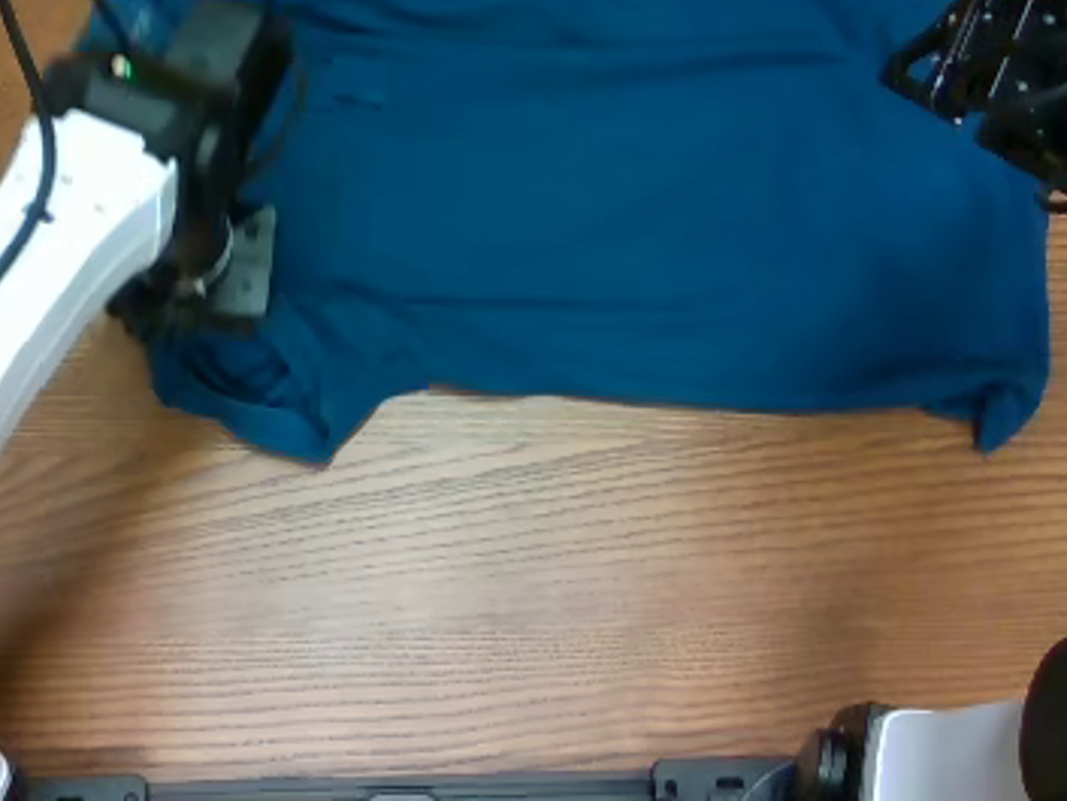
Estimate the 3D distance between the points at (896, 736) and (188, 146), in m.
0.44
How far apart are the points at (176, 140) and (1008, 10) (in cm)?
36.3
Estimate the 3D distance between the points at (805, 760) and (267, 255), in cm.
39.1
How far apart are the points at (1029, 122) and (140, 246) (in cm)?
38.3
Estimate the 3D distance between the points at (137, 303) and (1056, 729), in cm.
46.7
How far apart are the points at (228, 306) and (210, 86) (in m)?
0.18
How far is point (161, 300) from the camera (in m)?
0.75
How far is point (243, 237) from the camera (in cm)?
75.9
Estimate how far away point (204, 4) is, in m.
0.67
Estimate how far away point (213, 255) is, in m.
0.71
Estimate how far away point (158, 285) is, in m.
0.72
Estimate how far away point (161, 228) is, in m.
0.58
